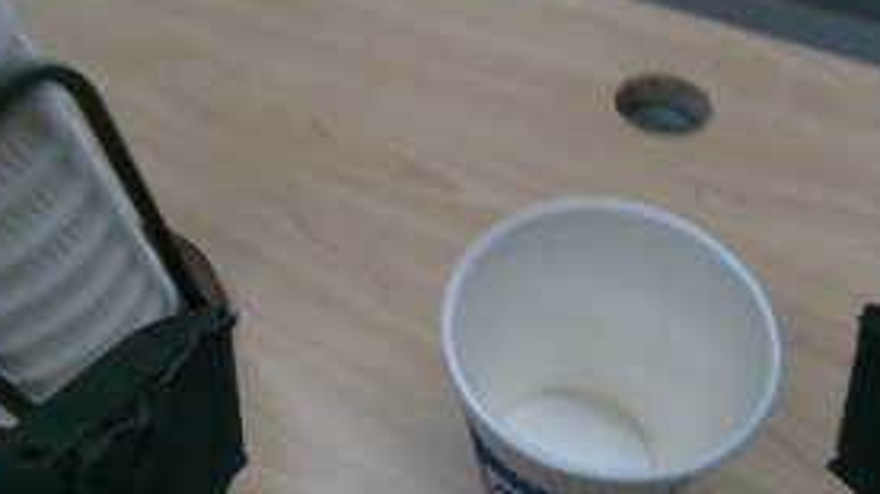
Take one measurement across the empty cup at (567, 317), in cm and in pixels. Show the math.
Actual size ≈ 7.7 cm
Opposite edges: (497, 223), (690, 480)
Apparent size = √((690 − 497)² + (480 − 223)²) = 321 px
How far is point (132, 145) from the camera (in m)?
0.334
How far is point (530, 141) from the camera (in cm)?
33.5
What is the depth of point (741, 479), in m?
0.234
